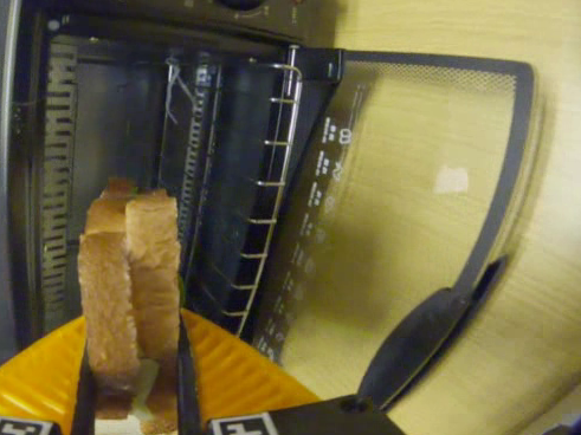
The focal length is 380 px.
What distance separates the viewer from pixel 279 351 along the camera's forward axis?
25.8cm

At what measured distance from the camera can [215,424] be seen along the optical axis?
0.234 ft

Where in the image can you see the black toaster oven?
[150, 88]

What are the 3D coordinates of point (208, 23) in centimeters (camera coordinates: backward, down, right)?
(-16.3, -10.9, -3.3)

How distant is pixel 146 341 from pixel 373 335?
12.6cm

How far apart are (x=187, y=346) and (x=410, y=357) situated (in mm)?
106

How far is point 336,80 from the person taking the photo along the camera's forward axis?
0.186m

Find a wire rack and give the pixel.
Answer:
[251,206]

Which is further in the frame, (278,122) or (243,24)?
(278,122)

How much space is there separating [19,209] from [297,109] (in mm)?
160

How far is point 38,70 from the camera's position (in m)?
0.123

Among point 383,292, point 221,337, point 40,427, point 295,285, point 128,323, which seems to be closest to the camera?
point 40,427

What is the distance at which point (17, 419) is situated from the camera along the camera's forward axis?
2.22 inches

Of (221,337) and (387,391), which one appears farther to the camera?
(387,391)

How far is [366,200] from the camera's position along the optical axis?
0.204 meters

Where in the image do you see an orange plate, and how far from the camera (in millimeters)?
(233, 371), 103 millimeters

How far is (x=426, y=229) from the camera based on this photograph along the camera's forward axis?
0.571 feet

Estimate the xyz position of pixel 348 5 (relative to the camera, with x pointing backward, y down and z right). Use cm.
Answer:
(-19.4, -13.7, 4.8)

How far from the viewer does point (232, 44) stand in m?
0.183

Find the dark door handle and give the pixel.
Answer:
(423, 342)

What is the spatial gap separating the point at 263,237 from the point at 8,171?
0.505 feet
